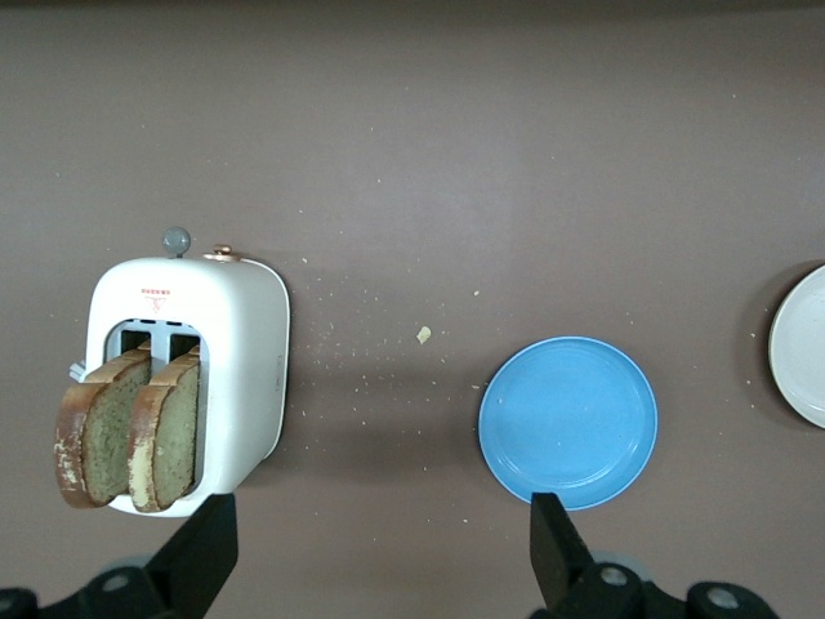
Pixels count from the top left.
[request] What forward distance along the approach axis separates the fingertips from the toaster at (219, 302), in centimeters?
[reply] The toaster at (219, 302): 25.1 cm.
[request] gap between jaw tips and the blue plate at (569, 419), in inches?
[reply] Approximately 17.6 in.
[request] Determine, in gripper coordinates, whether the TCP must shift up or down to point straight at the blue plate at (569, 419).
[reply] You'd move down.
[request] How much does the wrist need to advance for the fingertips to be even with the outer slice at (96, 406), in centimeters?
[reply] Roughly 19.0 cm ahead of the tips.
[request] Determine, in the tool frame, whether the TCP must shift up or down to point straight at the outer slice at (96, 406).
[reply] It's down in the gripper's frame.
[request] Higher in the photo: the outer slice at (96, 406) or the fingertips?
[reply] The outer slice at (96, 406) is higher in the photo.
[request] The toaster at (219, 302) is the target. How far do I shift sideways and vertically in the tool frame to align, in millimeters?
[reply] It's 152 mm to the left and 51 mm up in the gripper's frame.
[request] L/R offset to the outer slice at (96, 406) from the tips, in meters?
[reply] 0.221 m to the left, approximately.
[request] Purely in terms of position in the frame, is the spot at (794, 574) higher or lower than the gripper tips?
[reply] In the frame, the spot at (794, 574) appears lower than the gripper tips.
